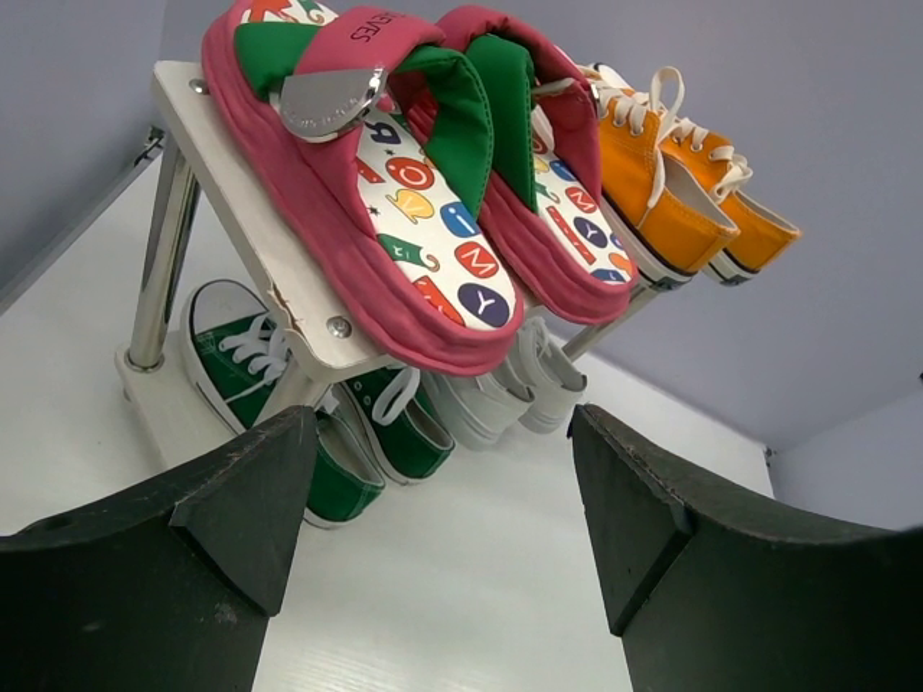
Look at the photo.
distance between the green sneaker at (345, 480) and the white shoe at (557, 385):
26.6 cm.
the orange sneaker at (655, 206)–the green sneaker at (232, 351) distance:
35.5 cm.
